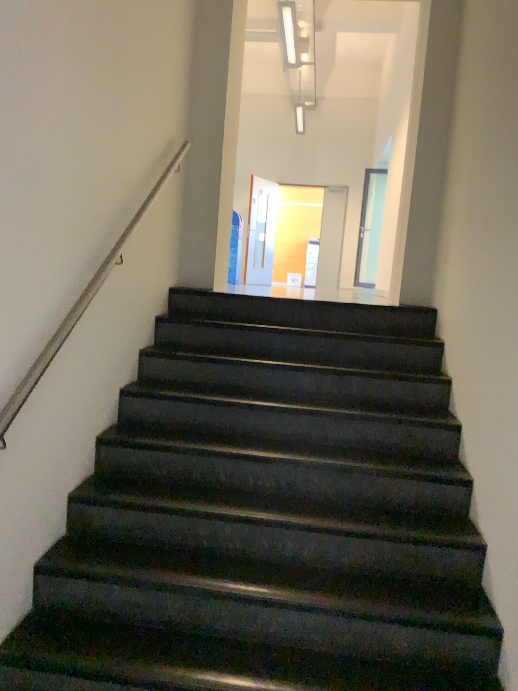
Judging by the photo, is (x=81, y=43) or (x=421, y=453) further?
(x=421, y=453)

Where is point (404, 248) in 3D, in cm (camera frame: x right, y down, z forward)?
(100, -61, 392)

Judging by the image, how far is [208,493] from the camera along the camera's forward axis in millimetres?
2479

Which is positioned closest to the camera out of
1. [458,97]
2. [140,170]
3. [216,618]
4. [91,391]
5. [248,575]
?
[216,618]

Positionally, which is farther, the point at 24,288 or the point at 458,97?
the point at 458,97

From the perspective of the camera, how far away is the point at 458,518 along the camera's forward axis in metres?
2.34

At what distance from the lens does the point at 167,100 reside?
3244 millimetres

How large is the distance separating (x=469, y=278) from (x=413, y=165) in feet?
4.43

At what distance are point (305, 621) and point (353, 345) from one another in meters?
1.63

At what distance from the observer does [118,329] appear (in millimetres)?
2758

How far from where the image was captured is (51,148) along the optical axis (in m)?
1.90

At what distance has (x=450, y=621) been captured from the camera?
1981 mm

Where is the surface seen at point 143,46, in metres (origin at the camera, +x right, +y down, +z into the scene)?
(-0.55, -1.39, 2.73)

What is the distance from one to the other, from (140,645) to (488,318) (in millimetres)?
1838

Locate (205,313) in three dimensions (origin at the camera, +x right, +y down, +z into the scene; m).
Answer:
(-0.33, -0.15, 3.54)

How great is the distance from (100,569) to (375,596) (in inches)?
39.8

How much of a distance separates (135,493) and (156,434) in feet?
1.21

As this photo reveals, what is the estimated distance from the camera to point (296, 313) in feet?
11.4

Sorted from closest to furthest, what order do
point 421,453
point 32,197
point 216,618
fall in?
point 32,197, point 216,618, point 421,453

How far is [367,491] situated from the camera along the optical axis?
2475 millimetres

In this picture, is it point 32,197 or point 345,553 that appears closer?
point 32,197

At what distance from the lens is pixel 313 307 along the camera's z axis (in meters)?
3.50

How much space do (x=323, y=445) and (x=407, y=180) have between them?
206 centimetres
